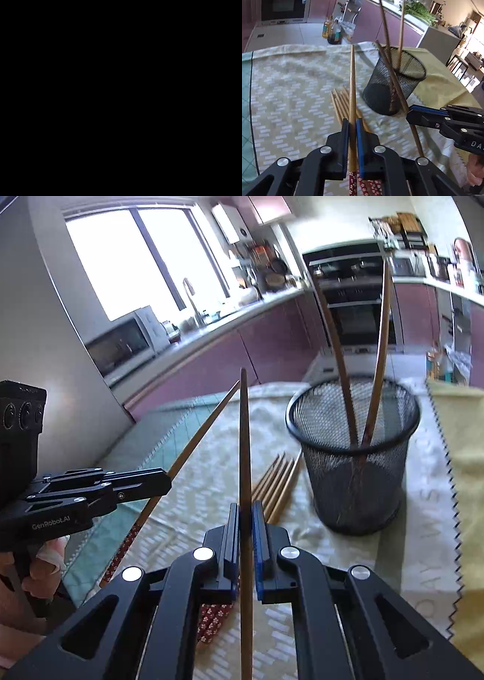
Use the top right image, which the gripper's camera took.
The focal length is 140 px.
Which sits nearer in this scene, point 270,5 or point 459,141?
point 459,141

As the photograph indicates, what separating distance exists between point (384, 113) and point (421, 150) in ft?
0.313

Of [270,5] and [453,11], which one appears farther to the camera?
[453,11]

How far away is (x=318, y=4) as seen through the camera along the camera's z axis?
1.904 meters

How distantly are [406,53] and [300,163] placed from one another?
0.242 m

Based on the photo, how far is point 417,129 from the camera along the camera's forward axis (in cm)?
25.0

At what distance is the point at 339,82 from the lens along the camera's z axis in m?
0.272

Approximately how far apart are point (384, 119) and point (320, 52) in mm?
215

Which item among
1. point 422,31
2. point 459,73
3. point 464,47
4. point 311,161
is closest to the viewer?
point 311,161

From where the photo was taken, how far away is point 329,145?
0.083m

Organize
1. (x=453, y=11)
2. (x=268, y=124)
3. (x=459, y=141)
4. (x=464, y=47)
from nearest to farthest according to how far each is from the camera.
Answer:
(x=459, y=141) < (x=268, y=124) < (x=453, y=11) < (x=464, y=47)

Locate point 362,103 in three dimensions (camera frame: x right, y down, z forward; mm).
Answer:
(-1, 11, 254)

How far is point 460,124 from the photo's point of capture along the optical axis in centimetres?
12.1

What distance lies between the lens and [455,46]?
1.057 meters

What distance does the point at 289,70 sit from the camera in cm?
24.9

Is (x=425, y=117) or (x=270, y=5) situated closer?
(x=425, y=117)

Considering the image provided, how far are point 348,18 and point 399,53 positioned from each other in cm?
172.9

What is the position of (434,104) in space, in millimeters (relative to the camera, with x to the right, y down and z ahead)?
(177, 19, 317)

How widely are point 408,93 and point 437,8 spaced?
1302 millimetres

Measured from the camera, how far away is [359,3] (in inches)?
53.61

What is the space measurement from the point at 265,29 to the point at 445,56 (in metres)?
2.459

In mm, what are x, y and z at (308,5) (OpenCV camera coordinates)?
(-886, -1541, 1819)

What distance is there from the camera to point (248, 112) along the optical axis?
0.544ft
